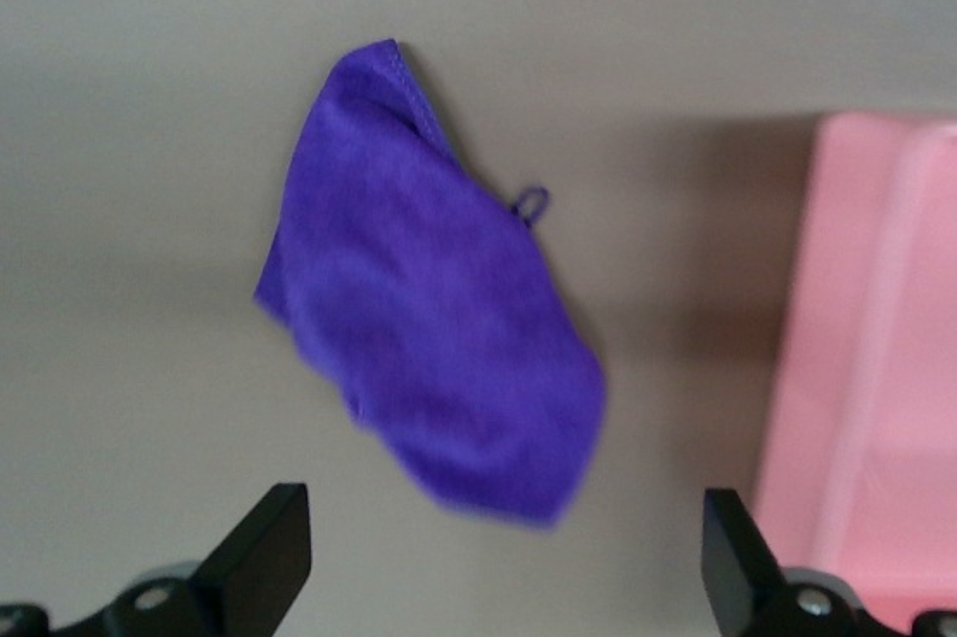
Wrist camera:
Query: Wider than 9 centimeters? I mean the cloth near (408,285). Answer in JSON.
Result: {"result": true}
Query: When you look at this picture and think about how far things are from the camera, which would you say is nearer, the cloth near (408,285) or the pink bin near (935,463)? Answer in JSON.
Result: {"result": "cloth"}
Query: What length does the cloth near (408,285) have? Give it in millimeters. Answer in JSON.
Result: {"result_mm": 246}
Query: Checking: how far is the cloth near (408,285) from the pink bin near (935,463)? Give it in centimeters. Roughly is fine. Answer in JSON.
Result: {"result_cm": 32}
